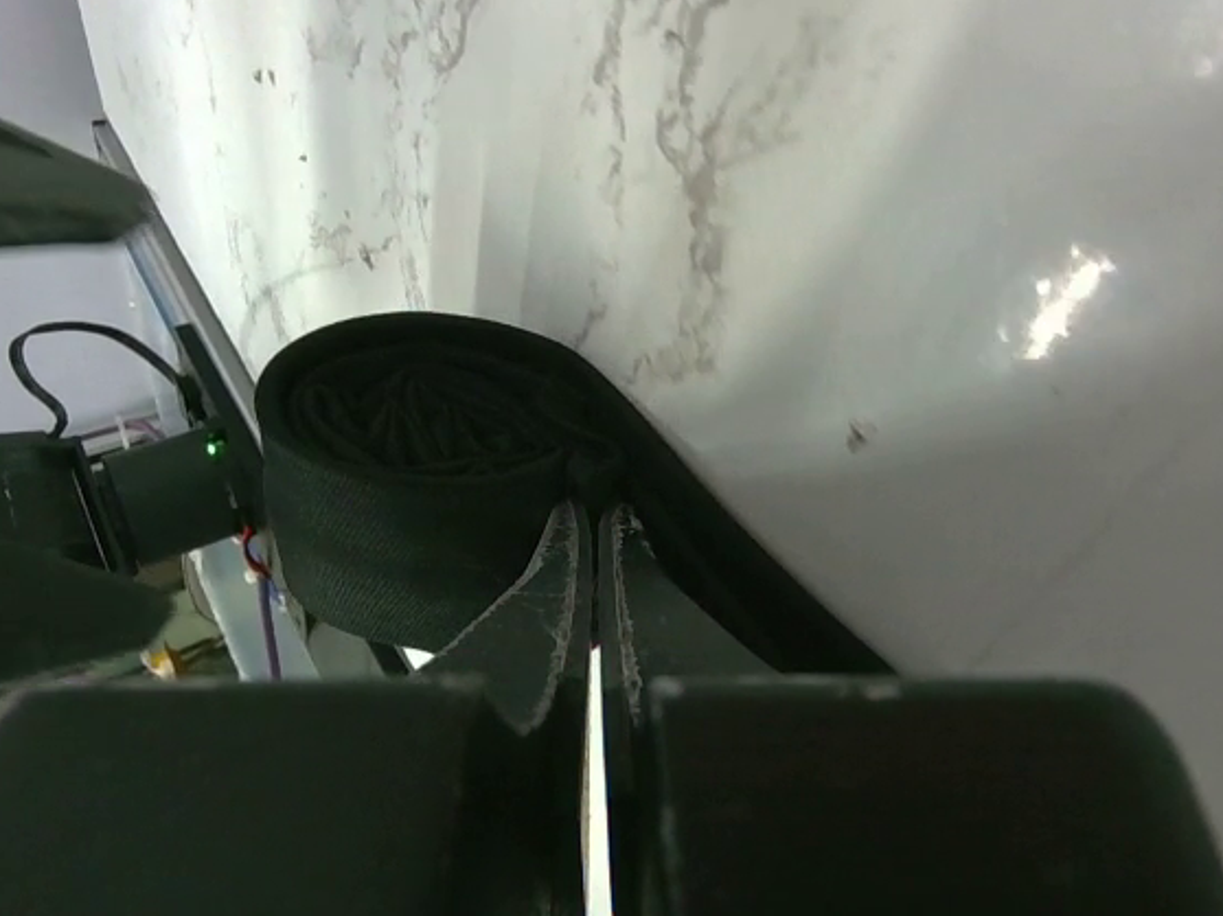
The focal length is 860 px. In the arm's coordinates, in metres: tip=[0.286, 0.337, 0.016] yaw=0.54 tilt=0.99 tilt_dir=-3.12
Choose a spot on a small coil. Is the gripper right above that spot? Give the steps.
Small coil: pixel (408, 456)
Going straight down, the gripper lands at: (600, 524)
Error right in the picture ≈ -0.020 m
Error up in the picture ≈ 0.013 m
Picture right, in the arm's axes = (cos(yaw), sin(yaw)) = (cos(0.54), sin(0.54)) = (0.858, 0.514)
Picture up, in the arm's axes = (-sin(yaw), cos(yaw)) = (-0.514, 0.858)
Move = error right × picture right + error up × picture up = -0.020 × (0.858, 0.514) + 0.013 × (-0.514, 0.858) = (-0.024, 0.001) m
Target = tip + move = (0.286, 0.337) + (-0.024, 0.001) = (0.262, 0.338) m
Length of the move = √((-0.024)² + 0.001²) = 0.024 m
Lined up (within 0.02 m)? 0.024 ≥ 0.02, so no
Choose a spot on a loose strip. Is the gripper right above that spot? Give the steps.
Loose strip: pixel (759, 579)
Going straight down, the gripper lands at: (600, 524)
Error right in the picture ≈ 0.032 m
Error up in the picture ≈ 0.004 m
Picture right, in the arm's axes = (cos(yaw), sin(yaw)) = (cos(0.54), sin(0.54)) = (0.858, 0.514)
Picture up, in the arm's axes = (-sin(yaw), cos(yaw)) = (-0.514, 0.858)
Move = error right × picture right + error up × picture up = 0.032 × (0.858, 0.514) + 0.004 × (-0.514, 0.858) = (0.025, 0.020) m
Target = tip + move = (0.286, 0.337) + (0.025, 0.020) = (0.311, 0.357) m
Length of the move = √(0.025² + 0.020²) = 0.032 m
Lined up (within 0.02 m)? 0.032 ≥ 0.02, so no
